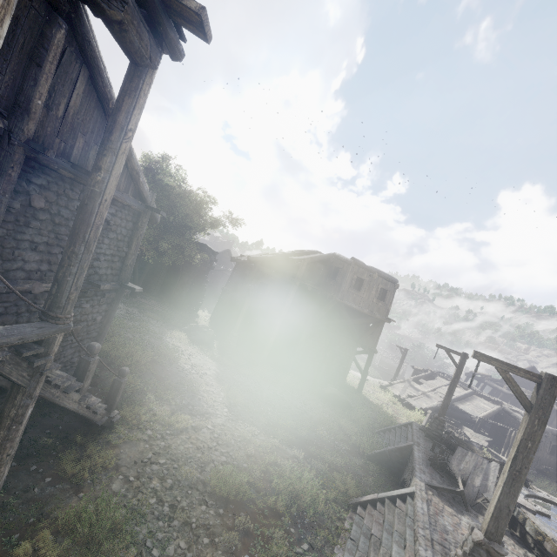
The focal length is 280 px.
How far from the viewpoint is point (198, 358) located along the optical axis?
15883 millimetres

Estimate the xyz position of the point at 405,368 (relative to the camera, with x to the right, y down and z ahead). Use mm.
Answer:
(24027, 17092, 52844)

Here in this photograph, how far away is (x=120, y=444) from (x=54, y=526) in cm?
262

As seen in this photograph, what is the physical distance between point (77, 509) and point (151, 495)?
1.63m

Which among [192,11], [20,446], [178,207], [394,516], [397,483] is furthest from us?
[178,207]

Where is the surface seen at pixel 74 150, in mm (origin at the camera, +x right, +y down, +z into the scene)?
(-4769, -2979, 6508)

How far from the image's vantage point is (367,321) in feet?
68.3

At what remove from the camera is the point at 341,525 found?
8250mm

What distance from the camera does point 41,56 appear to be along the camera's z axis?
5.07 meters

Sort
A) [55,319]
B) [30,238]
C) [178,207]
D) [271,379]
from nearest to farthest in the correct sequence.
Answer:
[55,319], [30,238], [271,379], [178,207]

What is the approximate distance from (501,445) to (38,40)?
33.8m

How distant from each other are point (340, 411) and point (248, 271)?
12.1m

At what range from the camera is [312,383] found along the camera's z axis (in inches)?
826

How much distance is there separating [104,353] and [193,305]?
18984 mm

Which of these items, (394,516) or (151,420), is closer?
(394,516)

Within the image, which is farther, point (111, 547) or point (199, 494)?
point (199, 494)

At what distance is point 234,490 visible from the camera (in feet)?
25.7

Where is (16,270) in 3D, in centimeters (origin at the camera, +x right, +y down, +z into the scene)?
(-578, -18, 614)

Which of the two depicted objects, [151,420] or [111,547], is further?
[151,420]

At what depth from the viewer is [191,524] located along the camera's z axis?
255 inches

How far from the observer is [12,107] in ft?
16.4

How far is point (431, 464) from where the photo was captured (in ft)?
36.4

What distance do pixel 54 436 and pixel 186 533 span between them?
4.24 m
